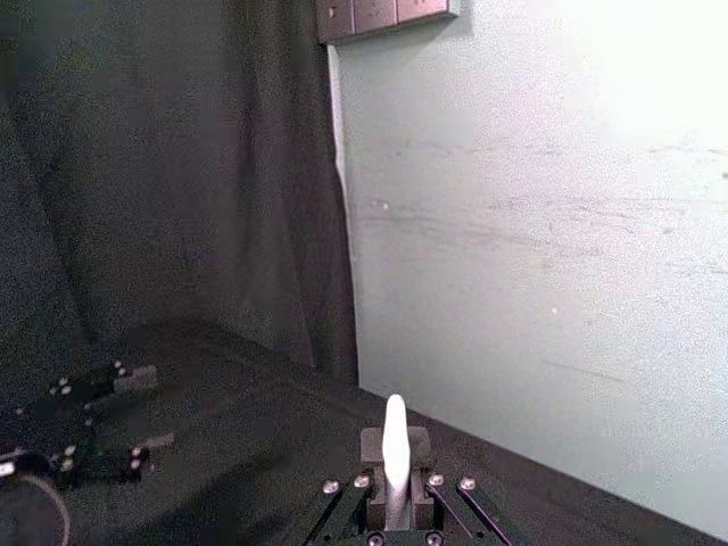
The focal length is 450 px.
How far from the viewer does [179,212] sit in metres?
0.799

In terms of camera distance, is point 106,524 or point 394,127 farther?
point 394,127

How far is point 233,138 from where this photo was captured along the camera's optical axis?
80.5 cm

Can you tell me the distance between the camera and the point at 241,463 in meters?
0.452

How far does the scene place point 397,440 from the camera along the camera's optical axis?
0.482 ft

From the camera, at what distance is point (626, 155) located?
58.0 cm

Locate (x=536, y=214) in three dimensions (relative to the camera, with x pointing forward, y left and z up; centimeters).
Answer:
(67.5, -26.1, 9.0)

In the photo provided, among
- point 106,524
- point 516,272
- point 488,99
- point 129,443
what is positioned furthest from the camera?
point 516,272

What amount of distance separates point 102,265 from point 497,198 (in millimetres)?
661

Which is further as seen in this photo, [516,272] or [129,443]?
[516,272]

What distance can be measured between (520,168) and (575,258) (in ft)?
0.512

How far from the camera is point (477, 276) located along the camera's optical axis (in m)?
0.768

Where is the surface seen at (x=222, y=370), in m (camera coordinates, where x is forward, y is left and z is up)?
(0.642, 0.202, -0.139)

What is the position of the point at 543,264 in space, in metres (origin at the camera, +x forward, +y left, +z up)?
(0.689, -0.277, 0.014)

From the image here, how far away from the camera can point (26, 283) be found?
2.221 ft

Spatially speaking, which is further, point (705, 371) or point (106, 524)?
point (705, 371)

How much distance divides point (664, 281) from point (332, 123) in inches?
24.00

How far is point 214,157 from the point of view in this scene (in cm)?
79.9

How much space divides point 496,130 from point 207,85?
0.487m

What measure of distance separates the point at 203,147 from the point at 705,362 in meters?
0.832

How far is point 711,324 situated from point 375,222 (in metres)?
0.551

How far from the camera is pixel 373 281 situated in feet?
3.043

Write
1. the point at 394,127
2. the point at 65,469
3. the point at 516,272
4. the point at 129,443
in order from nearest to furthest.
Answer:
the point at 65,469, the point at 129,443, the point at 516,272, the point at 394,127
